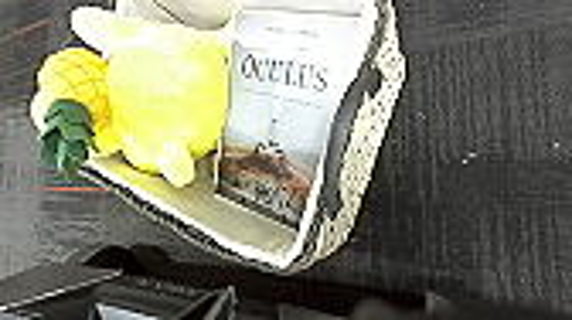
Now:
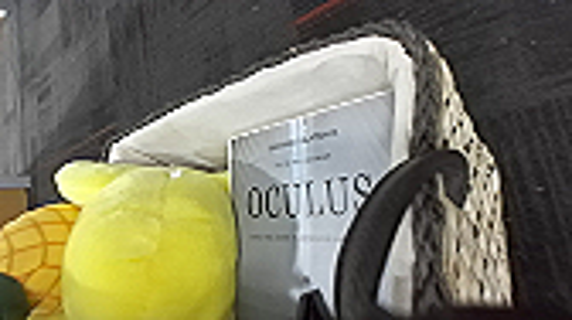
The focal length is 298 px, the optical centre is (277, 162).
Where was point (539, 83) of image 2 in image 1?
[443, 28]
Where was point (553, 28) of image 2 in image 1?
out of view
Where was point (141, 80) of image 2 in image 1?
out of view
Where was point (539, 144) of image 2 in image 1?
[432, 79]
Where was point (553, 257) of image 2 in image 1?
[421, 170]
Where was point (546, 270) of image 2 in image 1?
[414, 181]
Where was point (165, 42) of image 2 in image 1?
out of view
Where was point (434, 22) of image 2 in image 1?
out of view
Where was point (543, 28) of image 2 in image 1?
out of view
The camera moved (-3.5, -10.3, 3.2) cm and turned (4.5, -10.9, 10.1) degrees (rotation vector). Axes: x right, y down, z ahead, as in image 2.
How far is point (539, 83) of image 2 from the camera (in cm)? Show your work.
Match in image 1: (443, 28)
Lens distortion: small
With the camera's turn undone = (443, 28) rotated by (-4.5, 10.9, -10.1) degrees = (490, 6)
Parallax in y = 6 - 83 = -77 px
Pixels from centre = 6 - 162 = -156 px
Depth = (focal length × move down - pixels from centre × move ahead) / parallax = (298 × (-10.3) - (-156) × 3.2) / (-77) = (-3069.4 - (-499.2)) / (-77) = -2570.2 / (-77) = 33.4 cm
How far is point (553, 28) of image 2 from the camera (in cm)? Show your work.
Match in image 1: out of view, so can't triangulate
Depth by eye ≈ 32.9 cm
